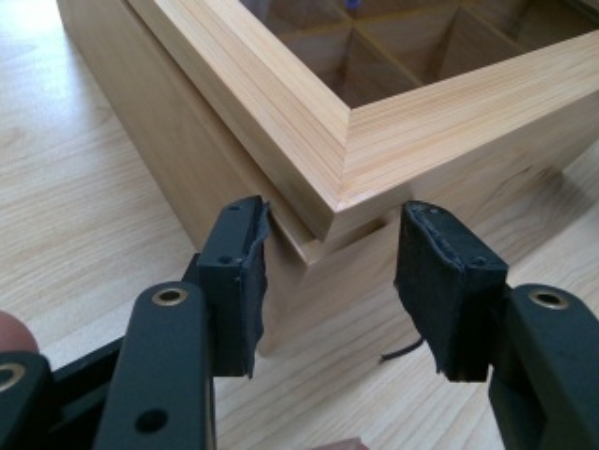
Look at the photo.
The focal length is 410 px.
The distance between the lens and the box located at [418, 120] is ten centimetres.
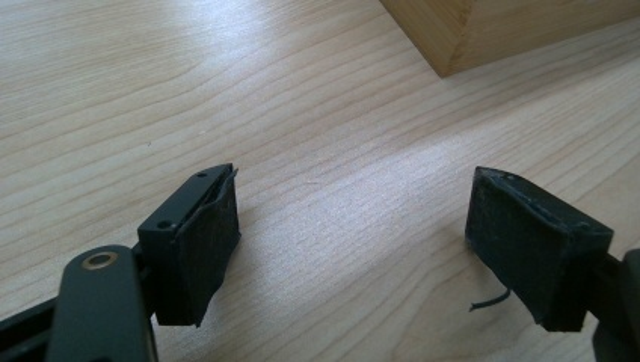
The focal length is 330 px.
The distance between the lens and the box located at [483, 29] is twelve centimetres.
